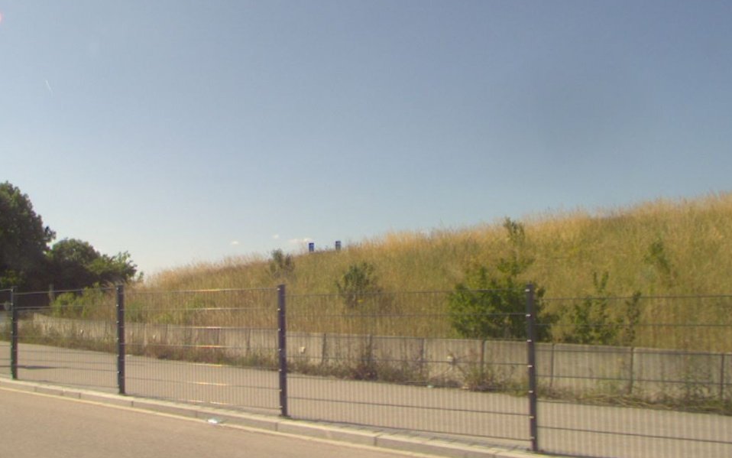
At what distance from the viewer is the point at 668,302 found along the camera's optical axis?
15.1 m

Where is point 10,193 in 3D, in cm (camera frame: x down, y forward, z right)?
(-361, 7255, -3643)

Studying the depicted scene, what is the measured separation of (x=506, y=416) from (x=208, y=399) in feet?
11.9

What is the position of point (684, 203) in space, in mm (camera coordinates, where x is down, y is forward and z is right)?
(-635, 22673, 8591)

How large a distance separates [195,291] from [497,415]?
1491cm

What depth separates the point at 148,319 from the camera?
19460 mm

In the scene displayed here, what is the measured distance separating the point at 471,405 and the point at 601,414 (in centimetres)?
149

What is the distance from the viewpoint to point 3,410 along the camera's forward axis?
790 centimetres

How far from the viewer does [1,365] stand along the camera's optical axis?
1334 centimetres

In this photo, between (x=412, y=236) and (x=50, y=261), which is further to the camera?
(x=50, y=261)

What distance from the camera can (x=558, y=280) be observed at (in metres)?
17.3

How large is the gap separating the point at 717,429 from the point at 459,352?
3878mm

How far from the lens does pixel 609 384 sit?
10504 millimetres

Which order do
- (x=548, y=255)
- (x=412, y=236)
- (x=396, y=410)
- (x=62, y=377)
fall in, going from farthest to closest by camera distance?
(x=412, y=236) > (x=548, y=255) > (x=62, y=377) > (x=396, y=410)

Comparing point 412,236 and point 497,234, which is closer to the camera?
point 497,234

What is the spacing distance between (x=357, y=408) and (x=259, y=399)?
4.40 ft

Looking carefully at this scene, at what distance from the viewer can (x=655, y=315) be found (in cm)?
1485

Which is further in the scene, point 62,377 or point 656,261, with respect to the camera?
point 656,261

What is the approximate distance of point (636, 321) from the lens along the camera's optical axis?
13348 millimetres

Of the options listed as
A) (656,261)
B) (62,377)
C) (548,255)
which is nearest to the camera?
(62,377)

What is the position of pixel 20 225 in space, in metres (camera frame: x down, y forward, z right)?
(-0.41, 69.80, -34.04)

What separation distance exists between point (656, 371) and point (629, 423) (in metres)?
1.85

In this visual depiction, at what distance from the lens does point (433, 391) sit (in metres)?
11.4
